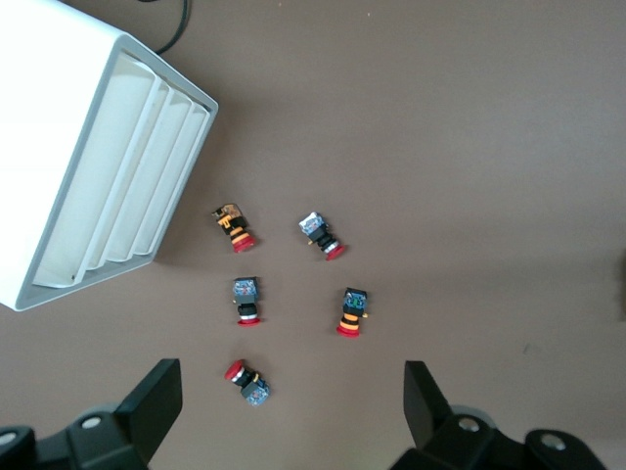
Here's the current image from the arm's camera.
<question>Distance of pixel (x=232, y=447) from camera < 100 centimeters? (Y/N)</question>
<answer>Y.</answer>
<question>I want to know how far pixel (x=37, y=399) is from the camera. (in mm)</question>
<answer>About 681 millimeters from the camera.</answer>
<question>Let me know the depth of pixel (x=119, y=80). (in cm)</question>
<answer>36 centimeters.</answer>
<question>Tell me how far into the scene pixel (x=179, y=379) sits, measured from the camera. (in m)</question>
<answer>The depth is 0.16 meters.</answer>
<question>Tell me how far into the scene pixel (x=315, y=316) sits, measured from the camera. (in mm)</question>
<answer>Pixel (x=315, y=316) sits about 645 millimeters away.</answer>
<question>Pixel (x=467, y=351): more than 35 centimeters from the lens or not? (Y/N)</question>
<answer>Y.</answer>
